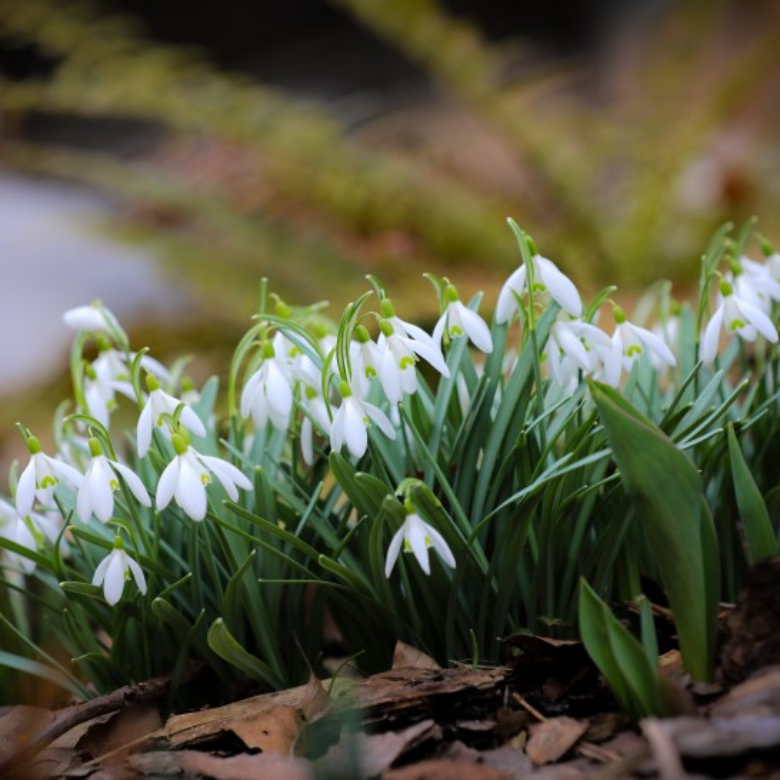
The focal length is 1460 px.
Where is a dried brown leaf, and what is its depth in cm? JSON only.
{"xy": [270, 729], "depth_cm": 44.4}
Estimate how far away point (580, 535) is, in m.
0.47
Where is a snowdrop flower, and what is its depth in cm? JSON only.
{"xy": [196, 479], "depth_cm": 43.8}
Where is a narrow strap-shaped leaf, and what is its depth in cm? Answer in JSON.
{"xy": [750, 506], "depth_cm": 44.0}
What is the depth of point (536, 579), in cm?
47.5
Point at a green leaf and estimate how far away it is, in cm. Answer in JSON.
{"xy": [670, 523], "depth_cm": 41.9}
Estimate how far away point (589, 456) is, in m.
0.45
